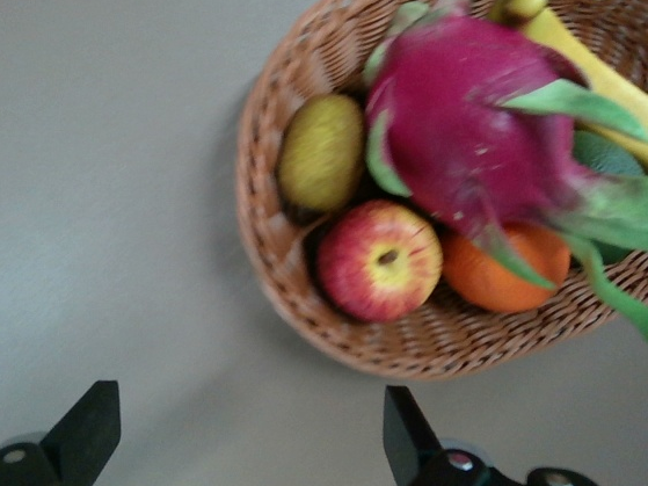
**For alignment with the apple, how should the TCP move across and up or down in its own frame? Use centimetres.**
right by 6.6 cm / up by 4.4 cm

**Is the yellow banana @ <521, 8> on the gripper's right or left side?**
right

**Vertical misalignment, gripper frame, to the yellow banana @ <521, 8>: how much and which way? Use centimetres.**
up by 17.2 cm

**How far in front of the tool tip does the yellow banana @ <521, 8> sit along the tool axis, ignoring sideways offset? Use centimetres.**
7.3 cm

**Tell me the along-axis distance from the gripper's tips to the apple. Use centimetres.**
9.7 cm

